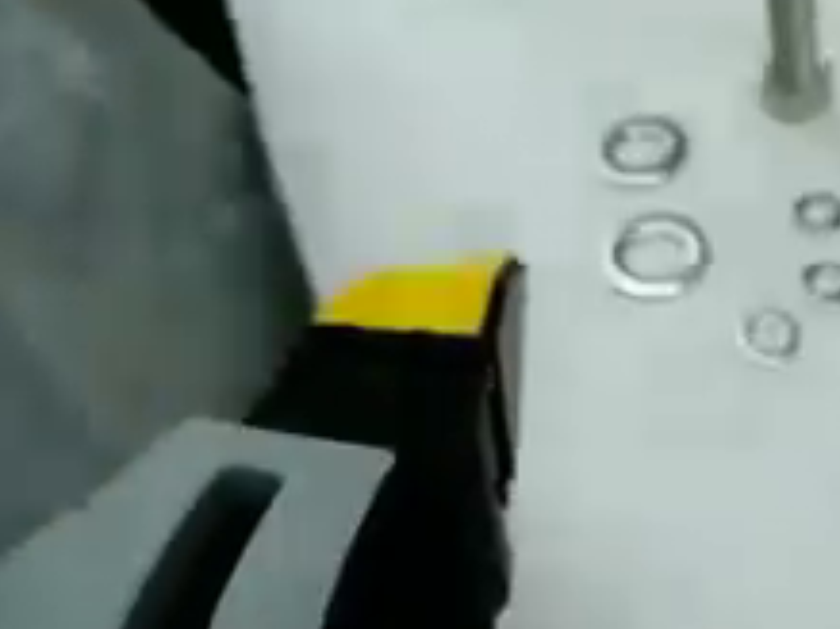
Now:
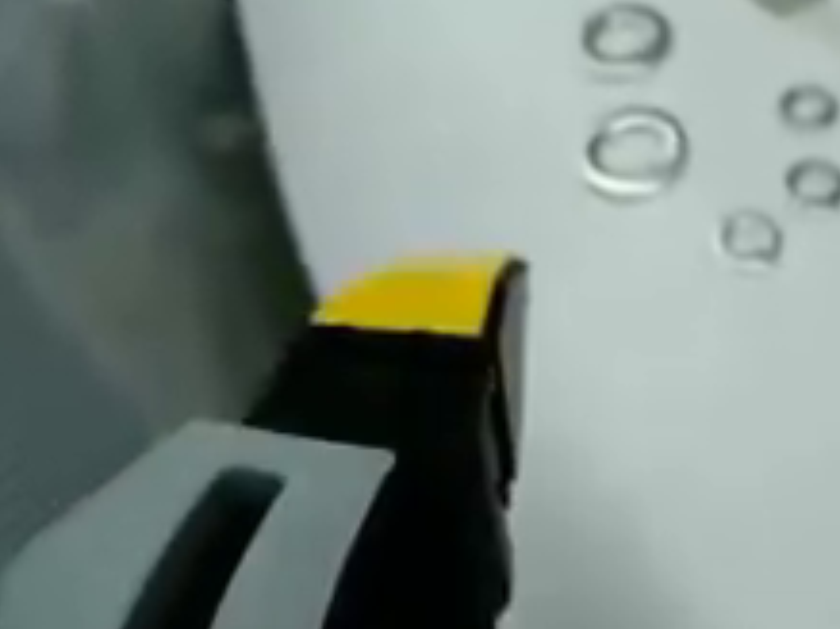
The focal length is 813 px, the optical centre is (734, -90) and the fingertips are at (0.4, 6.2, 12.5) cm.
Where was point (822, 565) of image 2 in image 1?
out of view
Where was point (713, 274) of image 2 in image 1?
[734, 369]
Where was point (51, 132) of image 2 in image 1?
[65, 211]
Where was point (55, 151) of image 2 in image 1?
[68, 230]
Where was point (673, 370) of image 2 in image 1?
[696, 462]
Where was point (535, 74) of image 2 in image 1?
[555, 179]
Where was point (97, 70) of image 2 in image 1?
[113, 157]
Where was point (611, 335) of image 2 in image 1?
[638, 425]
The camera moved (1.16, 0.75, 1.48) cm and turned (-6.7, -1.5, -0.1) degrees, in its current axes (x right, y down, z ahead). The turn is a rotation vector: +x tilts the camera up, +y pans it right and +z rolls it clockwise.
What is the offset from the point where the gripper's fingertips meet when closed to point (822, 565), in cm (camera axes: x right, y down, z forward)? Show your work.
Match in image 1: out of view, so can't triangulate
Estimated depth: about 13.2 cm
Right of the camera: about 1.9 cm
Down from the camera: about 14.1 cm
Offset = (right, down, depth) - fingertips = (1.9, 14.1, 13.2) - (0.4, 6.2, 12.5) = (1.5, 7.9, 0.7) cm
Would closing now pinch that exact spot? no
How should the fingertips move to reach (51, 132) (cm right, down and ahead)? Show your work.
Match in image 1: (65, 211)
Lens distortion: too large to triangulate
Estimated depth: about 18.5 cm
Right of the camera: about -22.0 cm
Down from the camera: about 7.1 cm
Offset = (right, down, depth) - fingertips = (-22.0, 7.1, 18.5) - (0.4, 6.2, 12.5) = (-22.4, 0.9, 6.0) cm
Would closing now pinch that exact spot? no
